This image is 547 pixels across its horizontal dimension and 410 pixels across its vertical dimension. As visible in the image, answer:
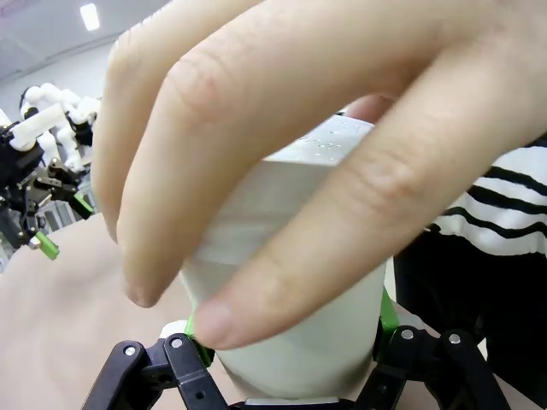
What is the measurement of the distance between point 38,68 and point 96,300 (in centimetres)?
646.8

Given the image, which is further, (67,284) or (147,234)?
(67,284)

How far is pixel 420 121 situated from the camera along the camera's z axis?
6.1cm

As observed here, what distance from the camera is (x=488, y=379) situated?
0.071m

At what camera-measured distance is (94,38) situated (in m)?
4.363

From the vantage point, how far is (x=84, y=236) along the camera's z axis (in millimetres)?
593

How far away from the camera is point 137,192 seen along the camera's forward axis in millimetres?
70

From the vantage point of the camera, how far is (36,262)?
523 millimetres

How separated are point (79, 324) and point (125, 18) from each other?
5.246 metres

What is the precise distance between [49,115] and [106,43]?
6.302m

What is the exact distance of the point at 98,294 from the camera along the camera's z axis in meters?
0.390

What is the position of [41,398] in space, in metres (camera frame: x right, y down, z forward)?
(-0.249, 0.200, 0.219)

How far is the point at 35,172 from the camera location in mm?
325

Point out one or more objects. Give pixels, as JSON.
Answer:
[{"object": "cup", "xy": [256, 205]}]

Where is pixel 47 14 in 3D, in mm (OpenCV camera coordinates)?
(-2626, -2286, 2357)

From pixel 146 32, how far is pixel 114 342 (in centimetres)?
32.9

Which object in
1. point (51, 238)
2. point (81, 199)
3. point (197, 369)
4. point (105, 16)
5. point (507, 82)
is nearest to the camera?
point (507, 82)

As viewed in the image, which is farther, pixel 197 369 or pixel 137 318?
pixel 137 318
